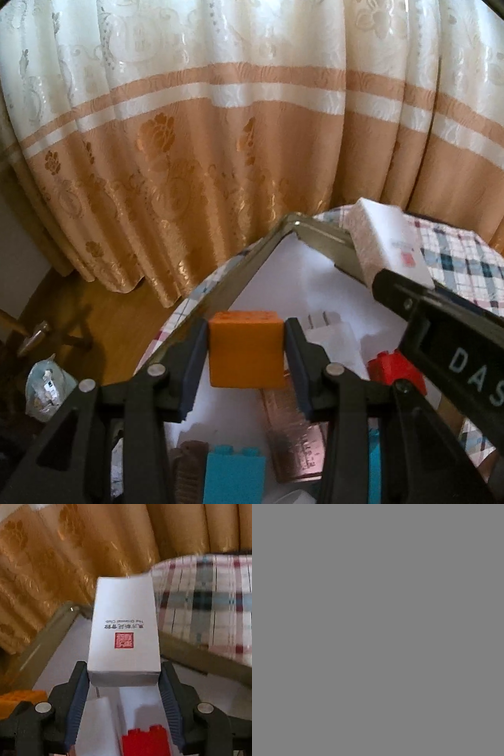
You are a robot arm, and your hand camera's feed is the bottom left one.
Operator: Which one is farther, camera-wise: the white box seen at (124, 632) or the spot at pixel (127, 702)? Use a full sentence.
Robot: Ranking the white box seen at (124, 632) and the spot at pixel (127, 702) by depth, the farther comes out as the spot at pixel (127, 702).
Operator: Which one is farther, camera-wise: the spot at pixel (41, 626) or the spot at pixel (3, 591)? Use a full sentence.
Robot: Ranking the spot at pixel (41, 626) and the spot at pixel (3, 591) by depth, the farther comes out as the spot at pixel (41, 626).
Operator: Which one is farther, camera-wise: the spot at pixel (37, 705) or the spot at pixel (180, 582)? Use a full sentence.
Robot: Ranking the spot at pixel (37, 705) and the spot at pixel (180, 582) by depth, the farther comes out as the spot at pixel (180, 582).
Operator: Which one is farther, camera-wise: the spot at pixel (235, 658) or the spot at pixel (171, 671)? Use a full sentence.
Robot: Ranking the spot at pixel (235, 658) and the spot at pixel (171, 671) by depth, the farther comes out as the spot at pixel (235, 658).
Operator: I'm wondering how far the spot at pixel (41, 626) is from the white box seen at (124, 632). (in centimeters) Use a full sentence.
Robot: The distance separating the white box seen at (124, 632) and the spot at pixel (41, 626) is roughly 64.4 centimetres.
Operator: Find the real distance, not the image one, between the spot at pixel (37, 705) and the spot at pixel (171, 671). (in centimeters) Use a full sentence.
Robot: The Euclidean distance from the spot at pixel (37, 705) to the spot at pixel (171, 671) measures 6.7 centimetres.
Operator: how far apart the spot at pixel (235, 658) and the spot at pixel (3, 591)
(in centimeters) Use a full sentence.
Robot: Measured in 3D, the distance from the spot at pixel (235, 658) to the spot at pixel (3, 591) is 62.5 centimetres.
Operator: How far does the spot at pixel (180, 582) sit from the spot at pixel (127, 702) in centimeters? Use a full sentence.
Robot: The Euclidean distance from the spot at pixel (127, 702) to the spot at pixel (180, 582) measures 14.5 centimetres.
